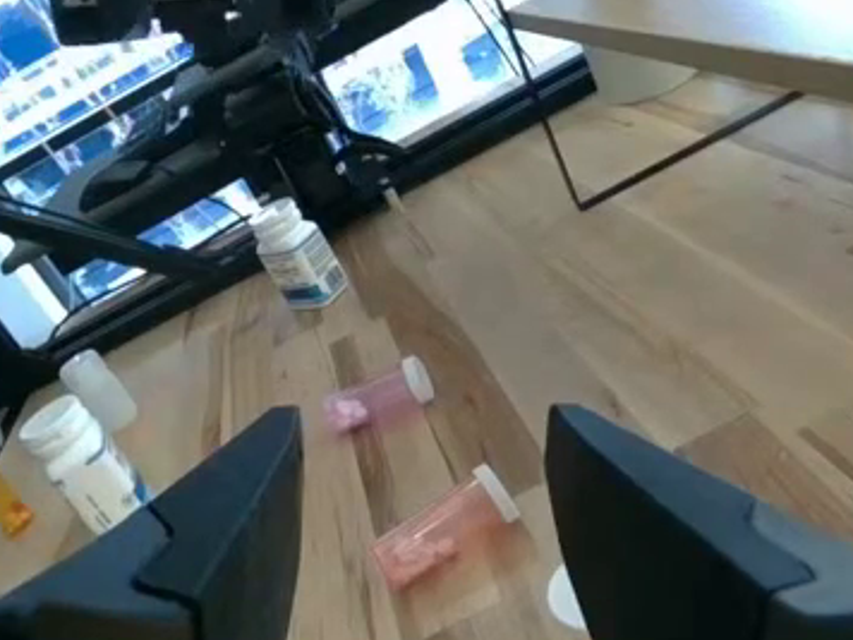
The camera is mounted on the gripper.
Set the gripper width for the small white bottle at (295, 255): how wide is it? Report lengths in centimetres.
It's about 5.0 cm across.

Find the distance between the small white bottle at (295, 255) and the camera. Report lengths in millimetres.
Roughly 590 mm.

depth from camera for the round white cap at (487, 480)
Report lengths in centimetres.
About 33.6 cm.

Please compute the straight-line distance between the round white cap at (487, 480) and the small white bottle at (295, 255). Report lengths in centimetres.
Around 29.7 cm.

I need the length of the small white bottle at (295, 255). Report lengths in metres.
It measures roughly 0.087 m.

